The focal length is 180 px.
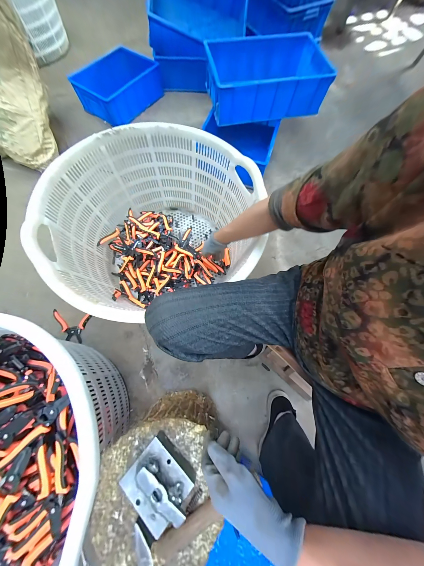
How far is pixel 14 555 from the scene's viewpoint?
325 mm

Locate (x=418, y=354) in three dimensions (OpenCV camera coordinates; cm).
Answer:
(18.7, 6.5, 16.4)

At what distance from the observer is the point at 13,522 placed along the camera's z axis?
346 mm

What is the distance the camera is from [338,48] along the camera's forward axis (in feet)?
4.09

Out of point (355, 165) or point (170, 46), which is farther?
point (170, 46)

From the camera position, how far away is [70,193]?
571mm

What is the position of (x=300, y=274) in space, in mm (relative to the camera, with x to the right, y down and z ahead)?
(206, -21, 424)

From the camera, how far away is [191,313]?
0.969 feet

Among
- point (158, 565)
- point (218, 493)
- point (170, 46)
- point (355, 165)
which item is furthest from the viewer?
point (170, 46)

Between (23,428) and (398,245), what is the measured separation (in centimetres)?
65.5

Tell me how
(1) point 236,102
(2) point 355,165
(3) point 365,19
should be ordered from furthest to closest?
(3) point 365,19
(1) point 236,102
(2) point 355,165

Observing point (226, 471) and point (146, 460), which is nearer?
point (226, 471)

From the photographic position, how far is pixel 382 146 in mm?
160

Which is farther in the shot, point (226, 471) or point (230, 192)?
point (230, 192)

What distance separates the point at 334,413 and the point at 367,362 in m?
0.21

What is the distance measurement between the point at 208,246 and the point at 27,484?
66.7 cm

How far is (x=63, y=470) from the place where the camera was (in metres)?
0.36

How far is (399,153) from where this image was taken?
148 mm

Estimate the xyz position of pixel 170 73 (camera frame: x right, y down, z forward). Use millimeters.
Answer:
(-238, -1198, 1035)

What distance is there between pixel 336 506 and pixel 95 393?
1.626 feet

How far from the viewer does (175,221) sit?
33.76 inches

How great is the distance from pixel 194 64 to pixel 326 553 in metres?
1.75

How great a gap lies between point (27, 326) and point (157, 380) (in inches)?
16.36
